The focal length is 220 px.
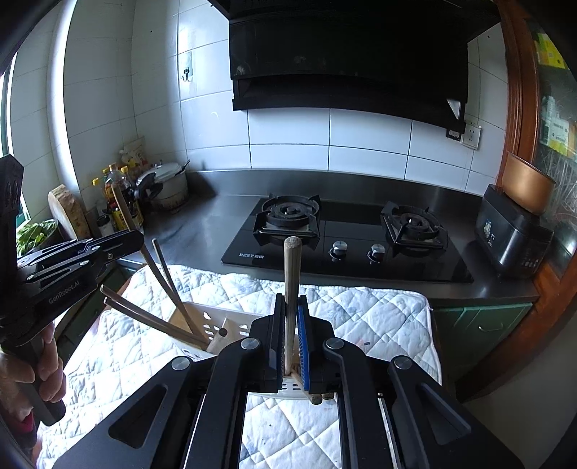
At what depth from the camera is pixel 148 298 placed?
1.476ft

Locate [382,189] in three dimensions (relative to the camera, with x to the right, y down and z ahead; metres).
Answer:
(0.388, -0.228, 0.834)

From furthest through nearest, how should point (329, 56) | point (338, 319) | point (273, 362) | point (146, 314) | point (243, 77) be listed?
point (243, 77) → point (329, 56) → point (338, 319) → point (146, 314) → point (273, 362)

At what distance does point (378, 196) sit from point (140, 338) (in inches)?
36.77

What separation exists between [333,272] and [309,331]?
18.88 inches

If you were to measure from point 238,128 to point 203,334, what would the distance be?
0.818 meters

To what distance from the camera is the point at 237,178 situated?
928mm

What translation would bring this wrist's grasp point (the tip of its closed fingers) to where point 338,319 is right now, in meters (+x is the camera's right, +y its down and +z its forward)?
(0.097, 0.107, 0.277)

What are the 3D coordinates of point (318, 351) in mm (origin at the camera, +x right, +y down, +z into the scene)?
(12, 42, 81)

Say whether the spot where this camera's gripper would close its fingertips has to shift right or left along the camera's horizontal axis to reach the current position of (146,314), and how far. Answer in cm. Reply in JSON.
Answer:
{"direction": "left", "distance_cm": 16.1}

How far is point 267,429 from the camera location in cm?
24.1

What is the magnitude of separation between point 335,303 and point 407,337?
0.166m

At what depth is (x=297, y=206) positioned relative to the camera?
0.748 m

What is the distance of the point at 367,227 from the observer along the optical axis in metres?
0.727

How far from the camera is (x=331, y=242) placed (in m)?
0.660

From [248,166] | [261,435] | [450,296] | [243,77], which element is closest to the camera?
[261,435]

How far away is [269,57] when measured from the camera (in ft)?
1.825

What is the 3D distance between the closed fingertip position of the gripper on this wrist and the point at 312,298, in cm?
33.5

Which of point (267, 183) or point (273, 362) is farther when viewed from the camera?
point (267, 183)

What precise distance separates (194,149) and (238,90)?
1.216ft

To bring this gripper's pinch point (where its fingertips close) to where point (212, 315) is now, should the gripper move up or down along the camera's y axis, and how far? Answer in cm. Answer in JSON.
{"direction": "down", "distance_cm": 5.6}

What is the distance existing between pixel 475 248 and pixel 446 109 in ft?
1.733

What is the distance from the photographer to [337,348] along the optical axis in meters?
0.077

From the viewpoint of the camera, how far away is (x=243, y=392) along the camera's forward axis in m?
0.060

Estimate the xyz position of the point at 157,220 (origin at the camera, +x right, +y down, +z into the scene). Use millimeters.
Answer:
(-542, -103, 809)

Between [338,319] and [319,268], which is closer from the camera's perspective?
[338,319]

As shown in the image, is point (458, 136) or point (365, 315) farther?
point (458, 136)
